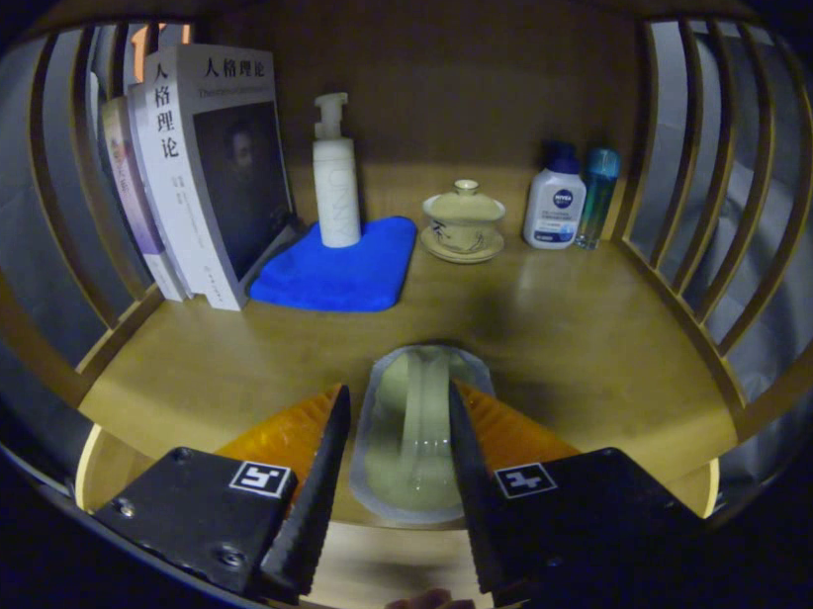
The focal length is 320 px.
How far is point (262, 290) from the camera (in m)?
0.263
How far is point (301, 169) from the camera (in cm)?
34.6
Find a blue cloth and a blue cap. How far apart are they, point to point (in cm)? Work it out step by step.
Blue cloth: at (315, 279), depth ~ 26.7 cm
Blue cap: at (605, 160), depth ~ 27.6 cm
Difference across the image ~ 32.7 cm
Depth difference = 27.6 - 26.7 = 0.9 cm
Total distance = sqrt(difference across the image**2 + depth difference**2) = sqrt(32.7**2 + 0.9**2) = 32.7 cm
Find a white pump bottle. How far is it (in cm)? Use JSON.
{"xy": [332, 147], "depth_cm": 28.9}
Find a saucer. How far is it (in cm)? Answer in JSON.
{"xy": [478, 256], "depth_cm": 30.5}
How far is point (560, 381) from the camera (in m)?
0.184
